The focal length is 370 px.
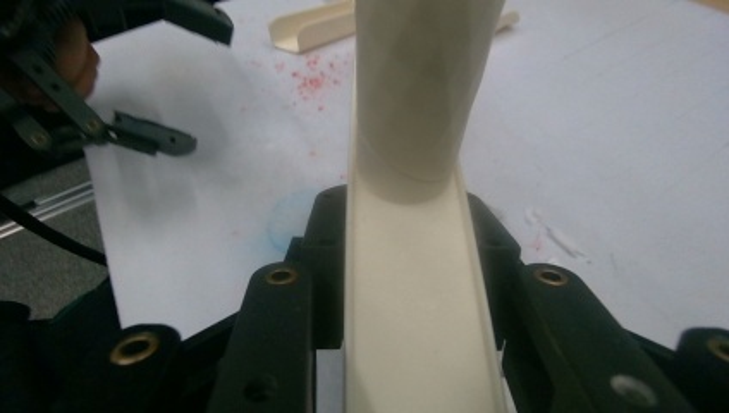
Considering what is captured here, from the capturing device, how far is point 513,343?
0.241 feet

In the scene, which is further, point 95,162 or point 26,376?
point 95,162

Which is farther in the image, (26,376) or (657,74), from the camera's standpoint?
(657,74)

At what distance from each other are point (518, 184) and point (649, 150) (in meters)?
0.088

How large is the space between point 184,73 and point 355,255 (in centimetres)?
29.6

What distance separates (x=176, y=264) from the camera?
0.661ft

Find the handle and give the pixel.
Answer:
[422, 76]

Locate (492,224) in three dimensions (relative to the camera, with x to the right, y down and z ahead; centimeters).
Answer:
(3.2, 0.4, 9.1)

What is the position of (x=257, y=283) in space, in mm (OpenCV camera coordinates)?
(-20, 14, 71)

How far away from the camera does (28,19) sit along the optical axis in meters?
0.177

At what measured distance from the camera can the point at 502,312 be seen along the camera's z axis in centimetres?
7.8

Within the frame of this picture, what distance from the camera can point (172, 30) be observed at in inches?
13.75

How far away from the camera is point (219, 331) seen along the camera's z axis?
70 millimetres

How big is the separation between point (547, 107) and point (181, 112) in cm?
26.4

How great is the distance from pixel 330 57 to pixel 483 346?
0.286 m

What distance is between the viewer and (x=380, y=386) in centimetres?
6.5

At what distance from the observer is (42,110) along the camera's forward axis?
18.1 centimetres

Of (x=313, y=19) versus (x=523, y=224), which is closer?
(x=523, y=224)
